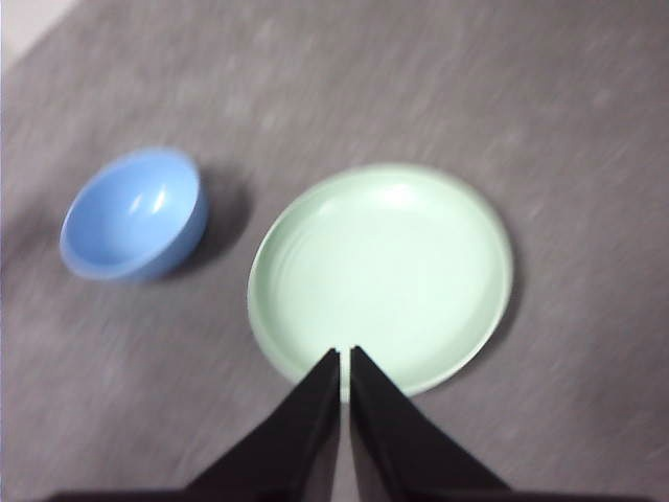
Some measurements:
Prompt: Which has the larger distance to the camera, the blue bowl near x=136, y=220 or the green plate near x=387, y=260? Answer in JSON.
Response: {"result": "blue bowl"}

